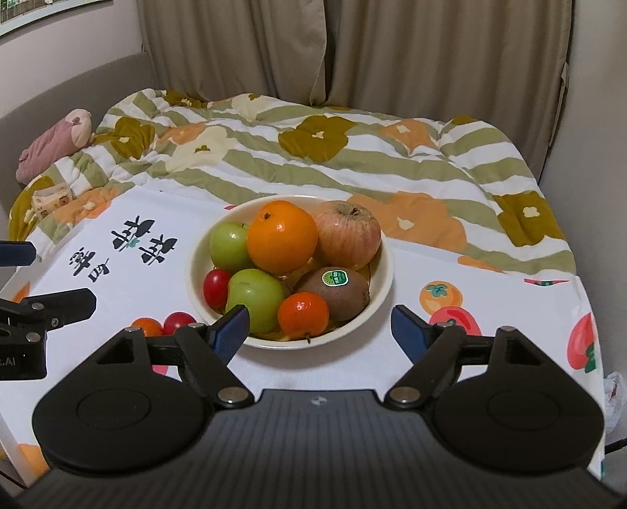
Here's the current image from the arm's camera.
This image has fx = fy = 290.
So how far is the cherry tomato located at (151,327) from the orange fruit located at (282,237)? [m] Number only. 0.143
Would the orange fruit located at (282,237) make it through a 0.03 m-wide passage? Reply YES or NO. NO
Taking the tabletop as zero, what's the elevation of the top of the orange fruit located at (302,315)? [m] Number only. 0.057
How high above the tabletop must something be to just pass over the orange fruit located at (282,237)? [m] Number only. 0.088
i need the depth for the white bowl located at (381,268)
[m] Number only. 0.274
